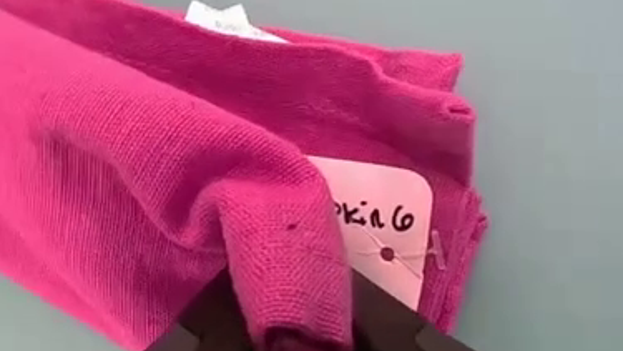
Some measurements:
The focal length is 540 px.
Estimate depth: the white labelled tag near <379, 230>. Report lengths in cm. About 10.9 cm.
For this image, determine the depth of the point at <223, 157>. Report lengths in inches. About 3.8 in.
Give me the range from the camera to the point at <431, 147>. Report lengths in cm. About 11.5 cm.
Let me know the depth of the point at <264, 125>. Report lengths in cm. About 12.0 cm.
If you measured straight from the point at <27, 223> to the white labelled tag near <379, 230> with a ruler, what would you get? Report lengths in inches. About 3.0 in.
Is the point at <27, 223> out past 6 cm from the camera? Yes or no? Yes.
